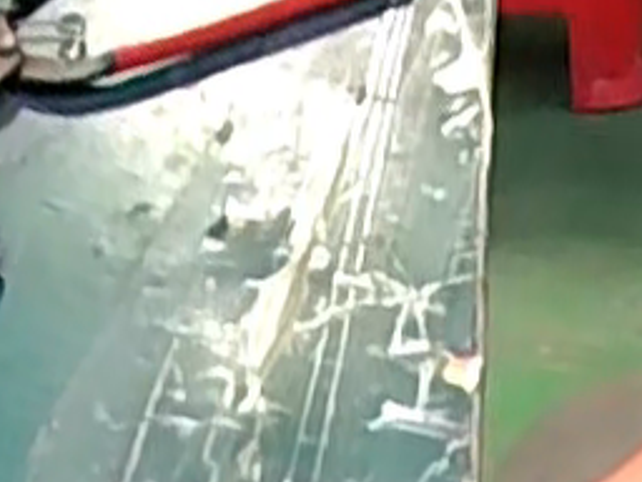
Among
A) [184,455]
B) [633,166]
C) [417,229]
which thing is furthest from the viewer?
[633,166]

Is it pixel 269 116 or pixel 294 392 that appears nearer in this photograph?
pixel 294 392

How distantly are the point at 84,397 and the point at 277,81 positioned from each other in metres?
0.122

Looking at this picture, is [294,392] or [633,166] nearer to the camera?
[294,392]

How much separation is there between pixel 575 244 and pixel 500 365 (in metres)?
0.214

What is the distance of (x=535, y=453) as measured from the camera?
1.175 m

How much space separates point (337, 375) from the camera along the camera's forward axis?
36.2cm

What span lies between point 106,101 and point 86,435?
0.118m

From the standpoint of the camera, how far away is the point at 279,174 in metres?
0.415

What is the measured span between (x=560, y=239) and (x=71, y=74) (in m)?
1.105

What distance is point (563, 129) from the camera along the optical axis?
158.2cm

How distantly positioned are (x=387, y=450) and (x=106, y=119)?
136mm

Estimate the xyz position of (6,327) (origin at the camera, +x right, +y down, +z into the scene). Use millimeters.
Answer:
(-75, 21, 378)

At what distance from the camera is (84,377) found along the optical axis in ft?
1.199

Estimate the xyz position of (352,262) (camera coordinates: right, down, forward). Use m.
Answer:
(0.007, 0.005, 0.388)

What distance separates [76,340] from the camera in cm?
37.5

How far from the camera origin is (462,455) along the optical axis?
1.133ft

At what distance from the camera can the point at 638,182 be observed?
5.040ft

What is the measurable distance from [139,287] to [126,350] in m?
0.021

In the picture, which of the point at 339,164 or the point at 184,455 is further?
the point at 339,164

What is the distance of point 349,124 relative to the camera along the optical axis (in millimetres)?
429

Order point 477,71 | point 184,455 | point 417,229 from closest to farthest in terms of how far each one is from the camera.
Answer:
1. point 184,455
2. point 417,229
3. point 477,71

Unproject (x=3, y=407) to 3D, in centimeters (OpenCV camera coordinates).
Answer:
(-7.1, 3.8, 35.9)
